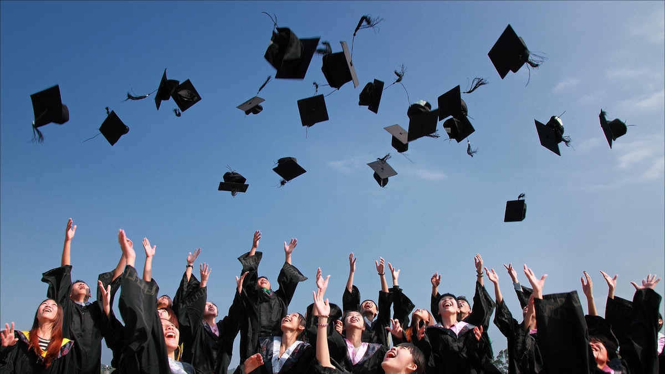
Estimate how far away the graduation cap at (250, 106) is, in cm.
652.3
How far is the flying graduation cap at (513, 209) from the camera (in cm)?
615.2
